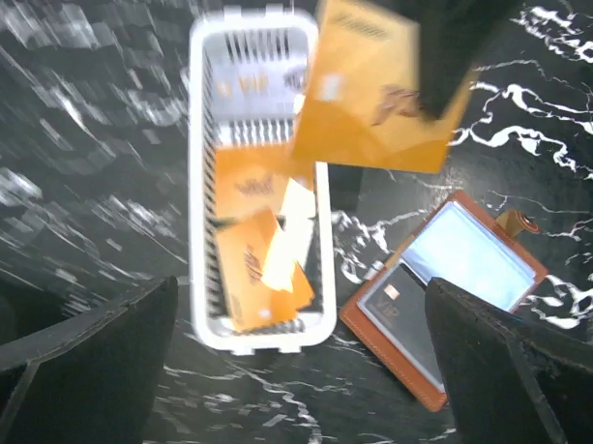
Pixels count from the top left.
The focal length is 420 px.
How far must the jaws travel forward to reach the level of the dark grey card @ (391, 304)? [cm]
7.5 cm ahead.

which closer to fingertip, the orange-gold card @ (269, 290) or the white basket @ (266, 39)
The orange-gold card is nearer.

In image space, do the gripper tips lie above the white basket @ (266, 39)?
No.

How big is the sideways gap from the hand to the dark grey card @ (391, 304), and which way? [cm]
6.5 cm right to line up with the dark grey card @ (391, 304).

